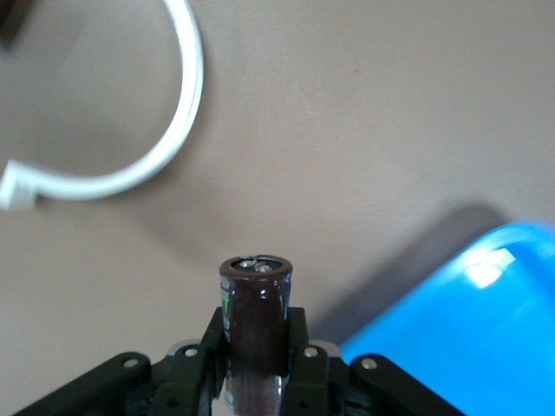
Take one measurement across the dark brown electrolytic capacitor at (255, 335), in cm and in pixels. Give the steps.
True size ≈ 2.3 cm
Opposite edges: (225, 335), (287, 335)
Apparent size = 287 - 225 = 62 px
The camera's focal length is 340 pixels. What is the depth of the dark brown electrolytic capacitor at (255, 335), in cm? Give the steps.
Distance = focal length × true size / apparent size = 340 × 2.3 / 62 = 12.6 cm
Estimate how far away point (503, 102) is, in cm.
22.7
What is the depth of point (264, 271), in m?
0.125
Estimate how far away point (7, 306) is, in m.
0.254
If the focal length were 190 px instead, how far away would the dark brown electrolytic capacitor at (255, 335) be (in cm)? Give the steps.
Distance = focal length × true size / apparent size = 190 × 2.3 / 62 = 7.0 cm
